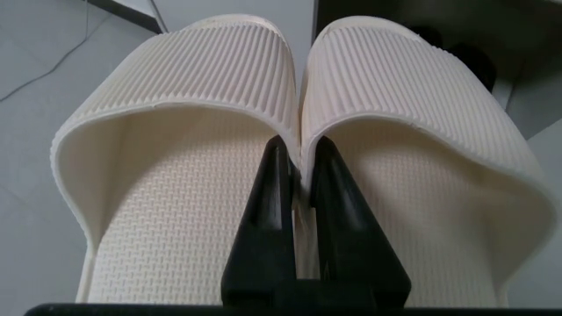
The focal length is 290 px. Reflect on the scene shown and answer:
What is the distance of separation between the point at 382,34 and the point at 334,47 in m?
0.031

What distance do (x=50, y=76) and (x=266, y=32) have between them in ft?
4.271

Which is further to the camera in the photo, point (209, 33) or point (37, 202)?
point (37, 202)

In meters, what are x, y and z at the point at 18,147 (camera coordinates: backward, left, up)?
(-0.978, 0.887, 0.032)

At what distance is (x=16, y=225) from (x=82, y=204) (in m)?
1.032

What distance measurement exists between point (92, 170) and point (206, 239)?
0.062 m

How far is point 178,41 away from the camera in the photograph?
0.155 meters

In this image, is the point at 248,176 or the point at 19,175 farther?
the point at 19,175

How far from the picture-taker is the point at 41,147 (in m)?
0.975

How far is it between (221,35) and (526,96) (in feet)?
1.430

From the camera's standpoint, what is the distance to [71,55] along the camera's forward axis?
1143mm

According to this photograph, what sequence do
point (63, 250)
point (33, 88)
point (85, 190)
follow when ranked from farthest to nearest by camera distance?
point (33, 88) > point (63, 250) > point (85, 190)

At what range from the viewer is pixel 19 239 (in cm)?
84.6

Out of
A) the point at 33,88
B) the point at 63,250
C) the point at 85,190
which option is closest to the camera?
the point at 85,190

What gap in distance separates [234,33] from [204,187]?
87 mm

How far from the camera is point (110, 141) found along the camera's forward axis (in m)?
0.140

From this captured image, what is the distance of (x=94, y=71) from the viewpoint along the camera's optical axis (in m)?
1.101

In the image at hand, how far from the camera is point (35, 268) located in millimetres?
808

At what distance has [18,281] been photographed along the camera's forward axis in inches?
31.30

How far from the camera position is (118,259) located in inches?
4.93

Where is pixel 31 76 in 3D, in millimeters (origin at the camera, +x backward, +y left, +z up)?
(-1111, 956, 307)

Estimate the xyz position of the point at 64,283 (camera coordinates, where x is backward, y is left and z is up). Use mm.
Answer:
(-787, 588, -345)

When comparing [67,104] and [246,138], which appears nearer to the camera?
[246,138]
